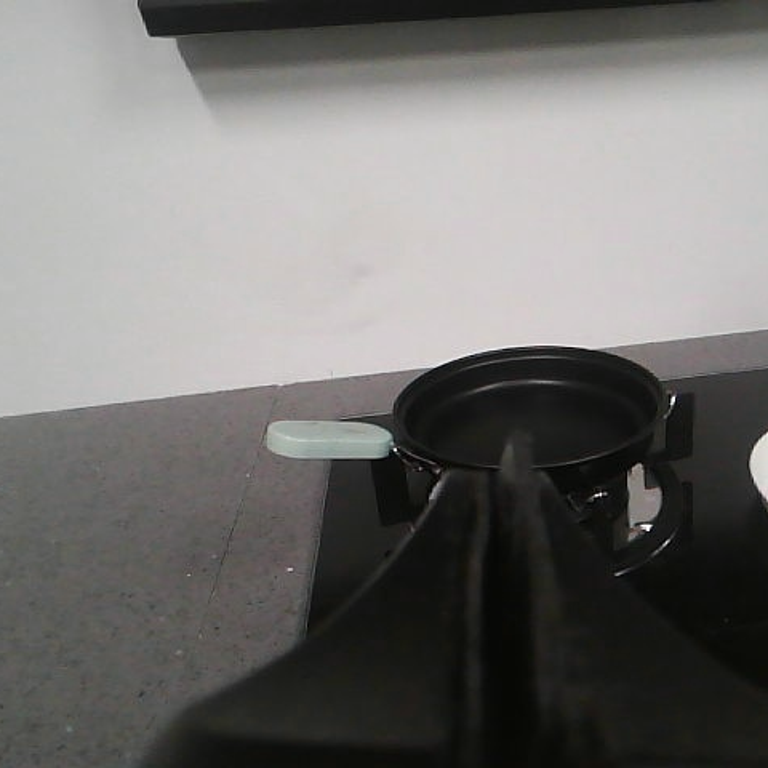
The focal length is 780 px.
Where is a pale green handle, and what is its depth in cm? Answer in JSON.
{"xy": [290, 439], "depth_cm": 38.7}
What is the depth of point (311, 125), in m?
0.671
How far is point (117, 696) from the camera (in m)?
0.399
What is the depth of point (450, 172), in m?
0.703
